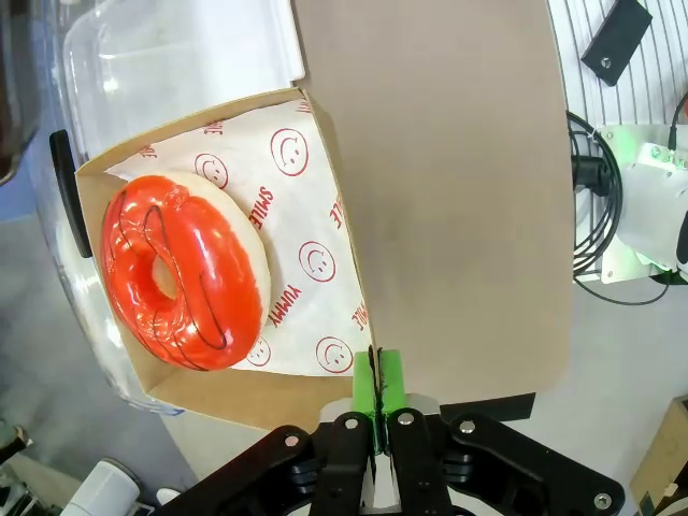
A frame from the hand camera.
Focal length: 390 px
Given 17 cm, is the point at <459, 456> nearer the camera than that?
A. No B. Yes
B
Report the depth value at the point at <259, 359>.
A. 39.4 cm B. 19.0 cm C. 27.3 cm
B
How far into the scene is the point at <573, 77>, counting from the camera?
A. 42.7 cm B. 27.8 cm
A
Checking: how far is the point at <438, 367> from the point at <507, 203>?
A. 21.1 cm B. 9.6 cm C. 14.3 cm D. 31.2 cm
A
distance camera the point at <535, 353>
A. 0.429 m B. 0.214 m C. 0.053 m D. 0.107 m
A
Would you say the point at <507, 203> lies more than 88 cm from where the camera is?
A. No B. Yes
A
